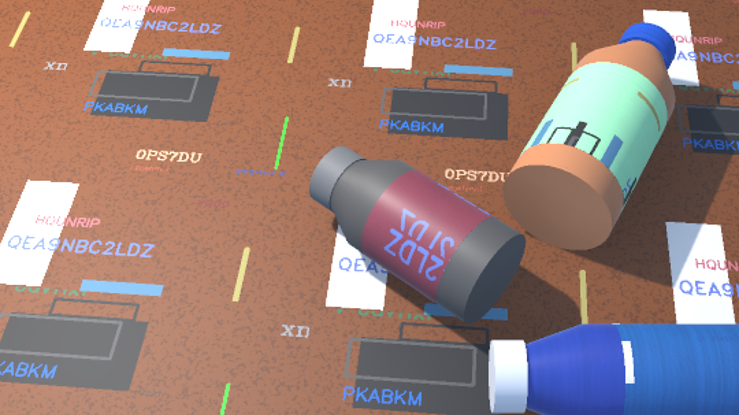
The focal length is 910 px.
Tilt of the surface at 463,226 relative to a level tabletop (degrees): 0 deg
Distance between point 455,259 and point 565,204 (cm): 7 cm
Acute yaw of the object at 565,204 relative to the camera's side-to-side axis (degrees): 60 deg
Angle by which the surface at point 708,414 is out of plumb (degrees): 19 deg
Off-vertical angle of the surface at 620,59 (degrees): 82 deg
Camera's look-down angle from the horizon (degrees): 51 deg
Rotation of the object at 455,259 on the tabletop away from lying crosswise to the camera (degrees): 41 deg
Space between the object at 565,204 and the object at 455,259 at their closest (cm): 2 cm
